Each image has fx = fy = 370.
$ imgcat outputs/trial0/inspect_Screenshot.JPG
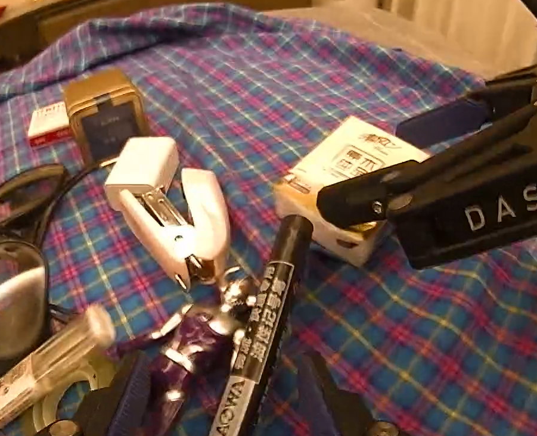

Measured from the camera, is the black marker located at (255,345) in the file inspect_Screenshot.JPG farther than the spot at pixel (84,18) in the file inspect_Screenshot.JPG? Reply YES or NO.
NO

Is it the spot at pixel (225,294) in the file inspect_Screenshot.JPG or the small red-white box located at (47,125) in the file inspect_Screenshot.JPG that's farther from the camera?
The small red-white box located at (47,125) in the file inspect_Screenshot.JPG

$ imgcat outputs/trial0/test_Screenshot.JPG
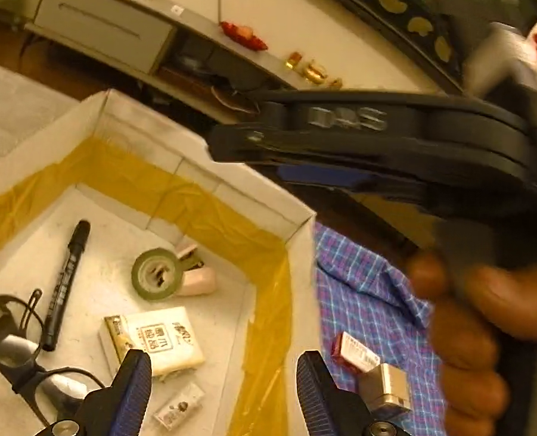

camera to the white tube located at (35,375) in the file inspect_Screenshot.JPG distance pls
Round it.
Roughly 11cm

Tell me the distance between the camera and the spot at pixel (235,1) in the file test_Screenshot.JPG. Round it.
Roughly 147cm

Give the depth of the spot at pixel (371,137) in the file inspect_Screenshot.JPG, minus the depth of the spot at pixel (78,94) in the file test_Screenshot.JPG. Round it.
-113cm

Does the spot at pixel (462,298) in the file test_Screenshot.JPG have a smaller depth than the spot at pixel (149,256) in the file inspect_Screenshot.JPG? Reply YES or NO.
YES

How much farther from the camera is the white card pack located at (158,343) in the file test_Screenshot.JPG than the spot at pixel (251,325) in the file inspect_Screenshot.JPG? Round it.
13cm

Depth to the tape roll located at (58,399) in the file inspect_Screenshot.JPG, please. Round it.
Roughly 11cm

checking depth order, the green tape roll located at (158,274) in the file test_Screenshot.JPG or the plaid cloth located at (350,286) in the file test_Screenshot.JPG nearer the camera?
The green tape roll

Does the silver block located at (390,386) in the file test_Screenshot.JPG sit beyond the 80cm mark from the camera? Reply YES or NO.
NO

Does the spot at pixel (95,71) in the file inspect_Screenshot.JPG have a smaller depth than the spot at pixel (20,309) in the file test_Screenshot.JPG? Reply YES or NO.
NO

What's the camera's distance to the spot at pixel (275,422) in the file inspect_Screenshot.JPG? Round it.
Roughly 12cm

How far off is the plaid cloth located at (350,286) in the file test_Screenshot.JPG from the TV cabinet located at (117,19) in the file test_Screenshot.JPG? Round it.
Roughly 132cm

